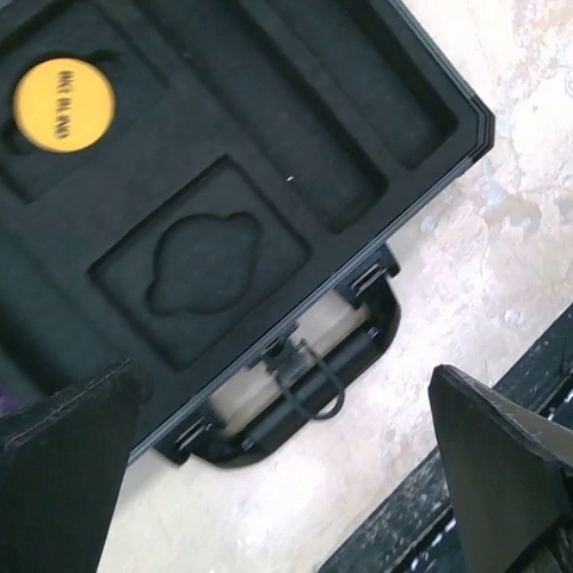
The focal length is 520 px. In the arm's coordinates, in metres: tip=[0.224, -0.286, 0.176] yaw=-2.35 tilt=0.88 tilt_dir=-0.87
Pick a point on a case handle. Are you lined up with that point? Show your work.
Case handle: pixel (312, 394)
Where the gripper would land if it went straight down: (271, 345)
Offset right in the picture ≈ 0.025 m
Offset up in the picture ≈ -0.031 m
Picture right, in the arm's axes = (cos(yaw), sin(yaw)) = (cos(-2.35), sin(-2.35)) = (-0.703, -0.711)
Picture up, in the arm's axes = (-sin(yaw), cos(yaw)) = (0.711, -0.703)
Move = offset right × picture right + offset up × picture up = 0.025 × (-0.703, -0.711) + (-0.031) × (0.711, -0.703) = (-0.040, 0.004) m
Goal = tip + move = (0.224, -0.286) + (-0.040, 0.004) = (0.184, -0.282) m
Distance to move = √((-0.040)² + 0.004²) = 0.040 m
Lined up (within 0.02 m)? 0.040 ≥ 0.02, so no
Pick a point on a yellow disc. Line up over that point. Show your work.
Yellow disc: pixel (63, 105)
Where the gripper would land if it went straight down: (271, 345)
Offset right in the picture ≈ -0.107 m
Offset up in the picture ≈ 0.122 m
Picture right, in the arm's axes = (cos(yaw), sin(yaw)) = (cos(-2.35), sin(-2.35)) = (-0.703, -0.711)
Picture up, in the arm's axes = (-sin(yaw), cos(yaw)) = (0.711, -0.703)
Move = offset right × picture right + offset up × picture up = -0.107 × (-0.703, -0.711) + 0.122 × (0.711, -0.703) = (0.162, -0.010) m
Goal = tip + move = (0.224, -0.286) + (0.162, -0.010) = (0.386, -0.296) m
Distance to move = √(0.162² + (-0.010)²) = 0.162 m
Lined up to begin with (within 0.02 m)? 0.162 ≥ 0.02, so no
